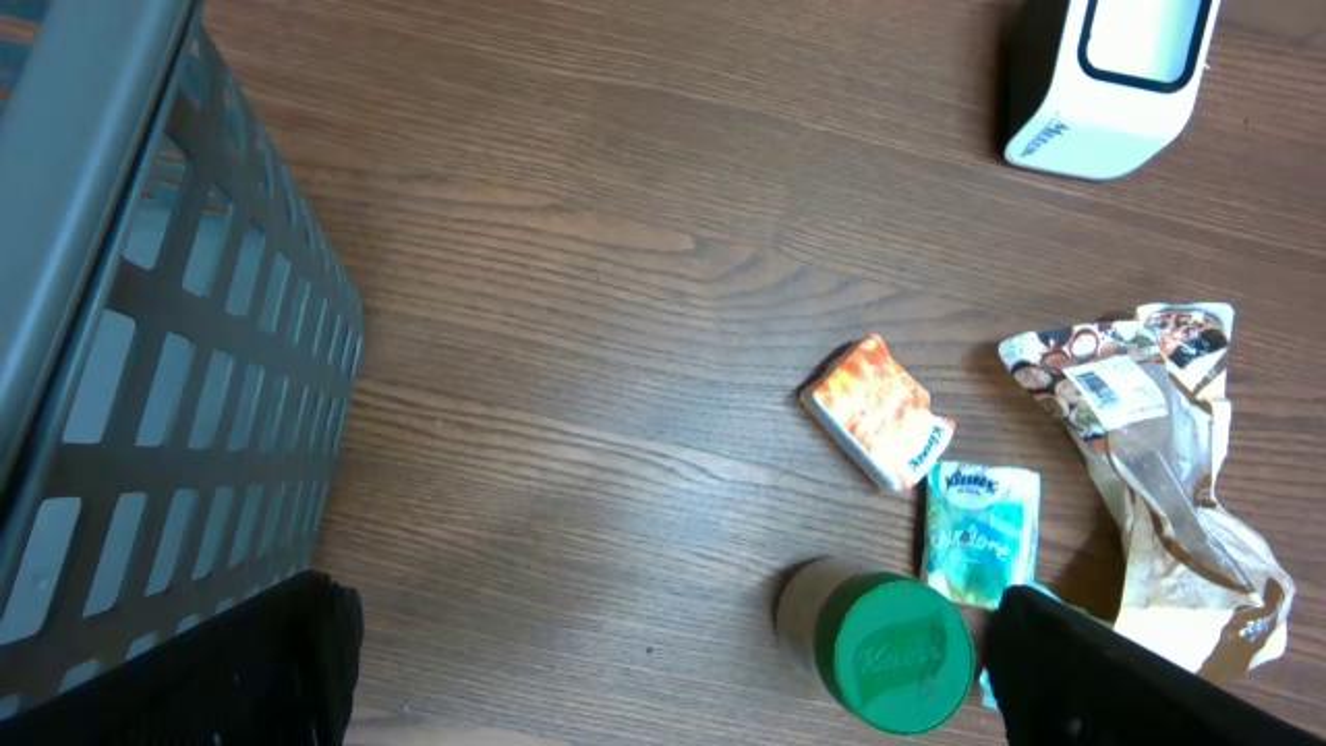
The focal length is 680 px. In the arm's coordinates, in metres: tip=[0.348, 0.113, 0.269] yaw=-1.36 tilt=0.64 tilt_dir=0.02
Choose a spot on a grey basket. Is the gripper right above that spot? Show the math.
Grey basket: pixel (181, 311)
Spot straight below the gripper: (590, 522)
Error right in the image ~ -0.103 m
Error up in the image ~ 0.057 m
Image right, in the arm's axes = (cos(yaw), sin(yaw)) = (cos(-1.36), sin(-1.36)) = (0.209, -0.978)
Image up, in the arm's axes = (-sin(yaw), cos(yaw)) = (0.978, 0.209)
Move = error right * image right + error up * image up = -0.103 * (0.209, -0.978) + 0.057 * (0.978, 0.209) = (0.034, 0.113) m
New position = tip + move = (0.348, 0.113) + (0.034, 0.113) = (0.382, 0.226) m
Distance to move = sqrt(0.034**2 + 0.113**2) = 0.118 m
Lined up (within 0.02 m)? 0.118 >= 0.02, so no
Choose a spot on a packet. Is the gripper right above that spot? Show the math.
Packet: pixel (983, 498)
Spot straight below the gripper: (590, 522)
Error right in the image ~ 0.206 m
Error up in the image ~ 0.015 m
Image right, in the arm's axes = (cos(yaw), sin(yaw)) = (cos(-1.36), sin(-1.36)) = (0.209, -0.978)
Image up, in the arm's axes = (-sin(yaw), cos(yaw)) = (0.978, 0.209)
Move = error right * image right + error up * image up = 0.206 * (0.209, -0.978) + 0.015 * (0.978, 0.209) = (0.058, -0.198) m
New position = tip + move = (0.348, 0.113) + (0.058, -0.198) = (0.406, -0.085) m
Distance to move = sqrt(0.058**2 + (-0.198)**2) = 0.206 m
Lined up (within 0.02 m)? 0.206 >= 0.02, so no
